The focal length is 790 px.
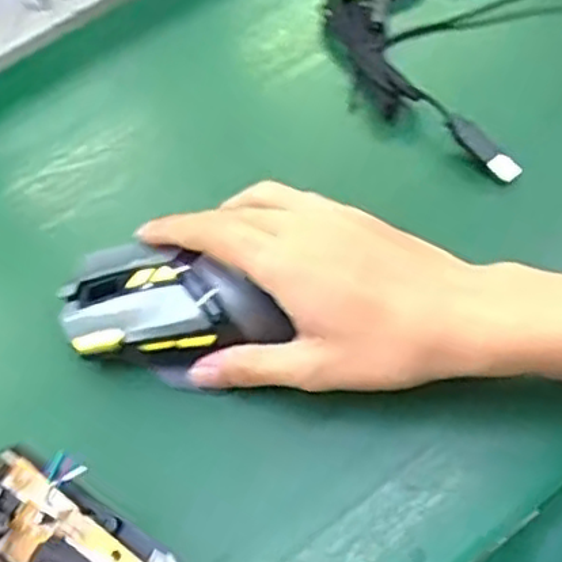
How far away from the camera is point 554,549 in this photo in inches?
13.32

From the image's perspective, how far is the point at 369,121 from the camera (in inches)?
18.34

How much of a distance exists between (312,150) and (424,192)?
86mm

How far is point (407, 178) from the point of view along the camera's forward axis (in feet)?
1.51

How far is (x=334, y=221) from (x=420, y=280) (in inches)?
1.85

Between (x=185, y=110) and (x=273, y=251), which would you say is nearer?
(x=273, y=251)

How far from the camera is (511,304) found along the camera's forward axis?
13.12 inches

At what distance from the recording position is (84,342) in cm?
37.4

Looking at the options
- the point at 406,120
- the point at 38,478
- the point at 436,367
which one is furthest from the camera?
the point at 406,120

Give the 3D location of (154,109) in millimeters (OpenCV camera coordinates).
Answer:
(-99, -133, 630)

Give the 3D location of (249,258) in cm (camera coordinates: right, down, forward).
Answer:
(-1.4, -0.9, 34.7)

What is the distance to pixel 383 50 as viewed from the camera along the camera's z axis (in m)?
0.47

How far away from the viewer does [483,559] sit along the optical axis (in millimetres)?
338

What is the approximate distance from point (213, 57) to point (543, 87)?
257 millimetres

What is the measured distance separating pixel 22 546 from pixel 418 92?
31.0cm

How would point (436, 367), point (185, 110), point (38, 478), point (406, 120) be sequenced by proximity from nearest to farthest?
point (38, 478) → point (436, 367) → point (406, 120) → point (185, 110)

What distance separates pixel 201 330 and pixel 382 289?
8.7 cm

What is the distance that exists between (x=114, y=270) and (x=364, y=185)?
0.17 meters

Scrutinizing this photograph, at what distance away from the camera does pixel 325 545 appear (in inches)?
13.51

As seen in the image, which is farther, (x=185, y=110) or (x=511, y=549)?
(x=185, y=110)

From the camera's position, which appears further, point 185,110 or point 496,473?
point 185,110

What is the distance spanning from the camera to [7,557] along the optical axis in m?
0.29

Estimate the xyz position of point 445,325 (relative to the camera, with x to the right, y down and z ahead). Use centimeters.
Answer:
(6.8, 1.9, 32.8)
